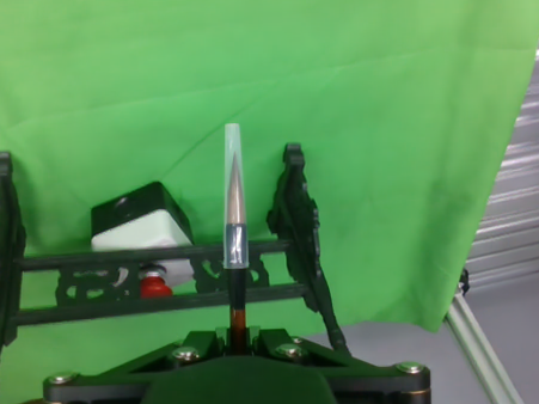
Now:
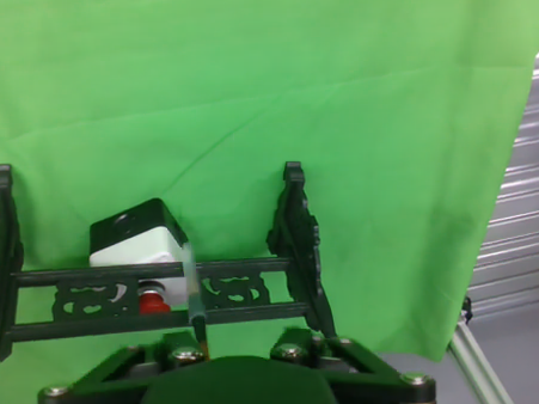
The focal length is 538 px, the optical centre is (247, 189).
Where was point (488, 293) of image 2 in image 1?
[486, 265]
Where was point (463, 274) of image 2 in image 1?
[460, 249]
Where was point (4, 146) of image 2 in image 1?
[3, 134]
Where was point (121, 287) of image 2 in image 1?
[123, 271]
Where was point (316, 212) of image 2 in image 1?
[315, 194]
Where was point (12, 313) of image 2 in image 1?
[16, 298]
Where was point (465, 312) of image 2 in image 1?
[462, 284]
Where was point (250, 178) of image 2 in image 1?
[249, 161]
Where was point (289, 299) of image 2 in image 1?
[289, 280]
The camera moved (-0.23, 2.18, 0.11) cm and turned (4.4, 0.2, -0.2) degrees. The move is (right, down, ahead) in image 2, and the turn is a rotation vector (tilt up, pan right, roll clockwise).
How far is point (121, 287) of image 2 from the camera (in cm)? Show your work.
Same point in image 1: (123, 271)
Lens distortion: small
Without the rotation = (123, 271) rotated by (-4.4, -0.2, 0.2) degrees = (119, 314)
Shift in y = 314 - 287 = 27 px
Pixels from centre = 314 - 189 = 125 px
Depth = (focal length · move down - pixels from centre · move ahead) / shift = (538 · 2.18 - 125 · 0.11) / 27 = (1172.84 - 13.75) / 27 = 1159.09 / 27 = 42.9 cm
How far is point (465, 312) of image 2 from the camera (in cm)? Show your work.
Same point in image 1: (462, 284)
Lens distortion: small
Without the rotation = (462, 284) rotated by (-4.4, -0.2, 0.2) degrees = (463, 328)
Shift in y = 328 - 312 = 16 px
Pixels from centre = 328 - 189 = 139 px
Depth = (focal length · move down - pixels from centre · move ahead) / shift = (538 · 2.18 - 139 · 0.11) / 16 = (1172.84 - 15.29) / 16 = 1157.55 / 16 = 72.3 cm
